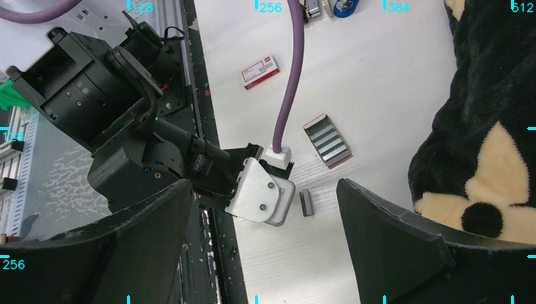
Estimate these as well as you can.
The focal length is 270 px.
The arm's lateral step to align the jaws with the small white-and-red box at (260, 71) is 10mm to the left.
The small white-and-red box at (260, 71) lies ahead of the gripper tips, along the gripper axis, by 335mm.
